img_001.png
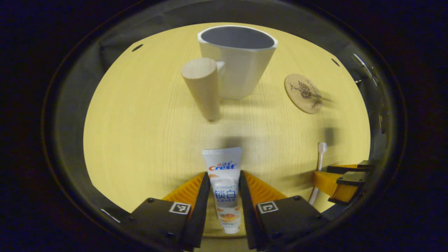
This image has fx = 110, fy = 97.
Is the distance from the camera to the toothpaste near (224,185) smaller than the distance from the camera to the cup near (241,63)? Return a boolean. false
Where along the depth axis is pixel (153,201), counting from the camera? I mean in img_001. 0.061m
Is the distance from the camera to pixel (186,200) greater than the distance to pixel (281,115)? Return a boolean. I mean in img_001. false
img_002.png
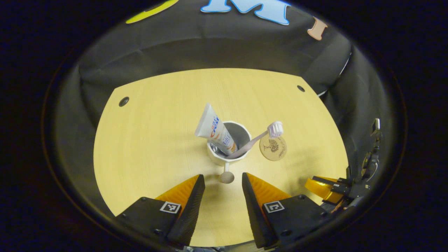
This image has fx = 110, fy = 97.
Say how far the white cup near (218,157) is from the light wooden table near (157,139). 0.221m
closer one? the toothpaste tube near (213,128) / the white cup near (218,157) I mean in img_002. the toothpaste tube
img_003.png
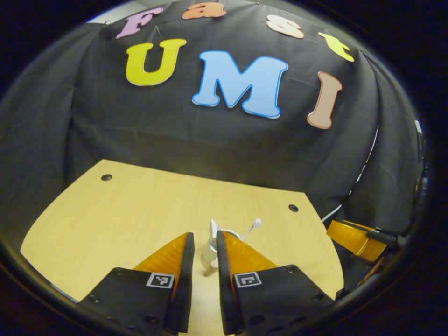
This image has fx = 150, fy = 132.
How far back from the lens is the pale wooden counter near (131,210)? 0.439m
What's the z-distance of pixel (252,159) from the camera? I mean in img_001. 0.144m
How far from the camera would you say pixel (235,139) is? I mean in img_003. 0.706m
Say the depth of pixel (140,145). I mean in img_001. 0.148m
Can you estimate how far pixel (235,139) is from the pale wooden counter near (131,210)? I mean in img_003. 0.572m
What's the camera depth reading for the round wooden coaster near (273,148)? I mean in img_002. 0.319m
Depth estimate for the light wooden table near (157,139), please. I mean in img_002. 0.292m
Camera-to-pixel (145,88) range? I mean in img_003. 0.603m
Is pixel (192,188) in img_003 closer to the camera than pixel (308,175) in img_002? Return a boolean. false
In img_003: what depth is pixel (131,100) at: 0.625m
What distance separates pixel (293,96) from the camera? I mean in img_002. 0.474m
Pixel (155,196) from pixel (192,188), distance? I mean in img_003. 0.173m
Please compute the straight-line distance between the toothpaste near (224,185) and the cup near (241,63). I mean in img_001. 0.147m
